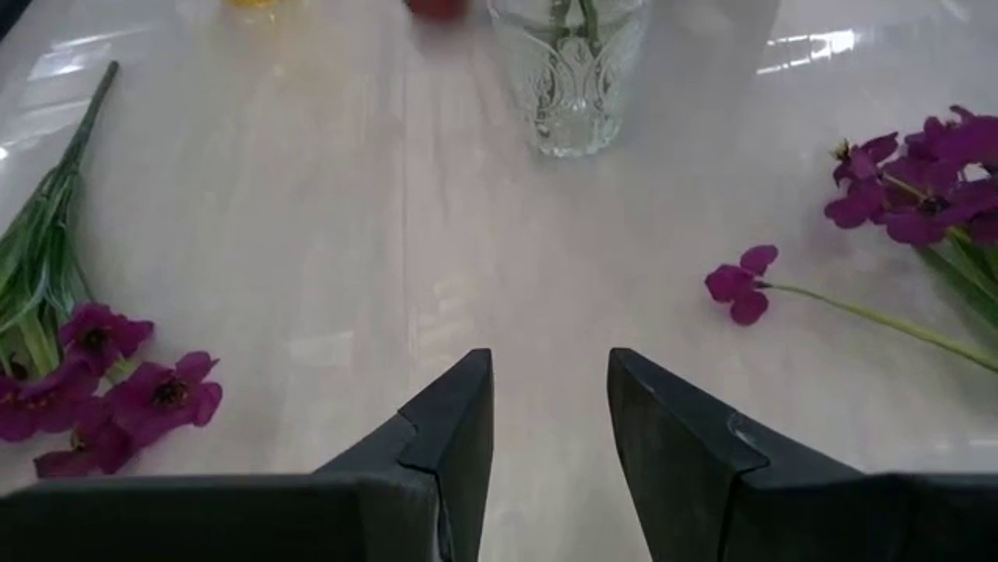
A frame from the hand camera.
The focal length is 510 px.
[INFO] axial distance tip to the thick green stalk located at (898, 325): 8.5 cm.
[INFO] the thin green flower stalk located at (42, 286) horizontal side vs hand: Left.
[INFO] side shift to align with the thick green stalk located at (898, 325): Right: 14.7 cm.
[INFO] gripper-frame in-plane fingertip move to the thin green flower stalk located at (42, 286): Left: 22.2 cm, then down: 2.3 cm.
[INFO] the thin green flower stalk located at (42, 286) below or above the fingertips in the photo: Above.
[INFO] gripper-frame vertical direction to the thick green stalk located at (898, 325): Down.
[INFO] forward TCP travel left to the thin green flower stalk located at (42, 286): 11.8 cm.
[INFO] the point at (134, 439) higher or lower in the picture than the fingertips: Lower.
